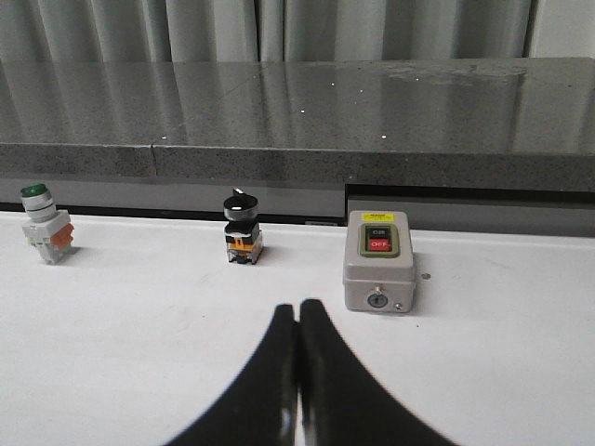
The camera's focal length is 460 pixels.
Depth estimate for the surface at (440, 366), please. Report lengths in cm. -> roughly 33.9 centimetres
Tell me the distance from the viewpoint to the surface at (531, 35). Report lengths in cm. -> roughly 98.7 centimetres
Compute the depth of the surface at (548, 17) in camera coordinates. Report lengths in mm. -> roughly 949 millimetres
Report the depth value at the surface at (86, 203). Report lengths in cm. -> roughly 59.5 centimetres
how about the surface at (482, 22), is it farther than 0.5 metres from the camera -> yep
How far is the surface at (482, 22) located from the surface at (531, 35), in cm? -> roughly 10.7 centimetres
